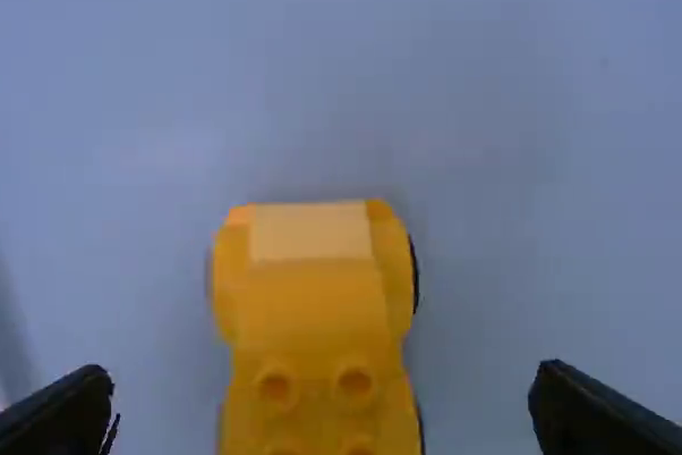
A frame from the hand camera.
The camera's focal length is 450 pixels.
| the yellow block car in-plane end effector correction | 1 mm left; 13 mm down. |
